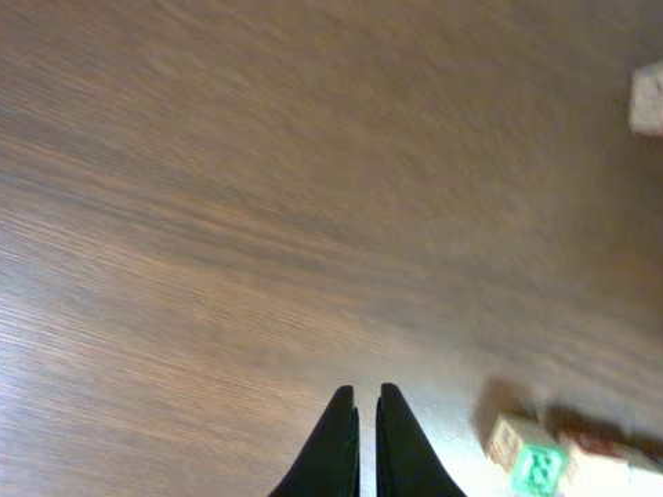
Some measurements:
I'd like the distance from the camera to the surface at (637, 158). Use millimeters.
about 257 millimeters
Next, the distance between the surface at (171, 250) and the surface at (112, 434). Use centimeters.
about 10.7 centimeters
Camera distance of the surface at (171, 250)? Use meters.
about 0.245 meters
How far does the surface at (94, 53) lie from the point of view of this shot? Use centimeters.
about 23.1 centimeters
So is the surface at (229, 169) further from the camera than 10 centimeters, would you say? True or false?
true
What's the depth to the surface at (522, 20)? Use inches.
about 9.6 inches
